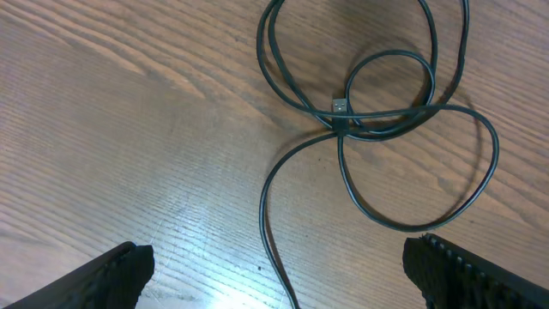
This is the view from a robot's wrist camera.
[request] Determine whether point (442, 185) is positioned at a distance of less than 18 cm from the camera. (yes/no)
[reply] No.
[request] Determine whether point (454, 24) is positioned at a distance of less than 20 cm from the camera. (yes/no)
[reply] No.
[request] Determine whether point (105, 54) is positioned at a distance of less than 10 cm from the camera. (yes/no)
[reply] No.
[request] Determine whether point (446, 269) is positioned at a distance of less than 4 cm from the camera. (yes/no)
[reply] No.
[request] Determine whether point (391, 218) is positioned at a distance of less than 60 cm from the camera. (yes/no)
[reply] Yes.
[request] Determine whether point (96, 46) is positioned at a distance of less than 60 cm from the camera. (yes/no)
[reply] Yes.
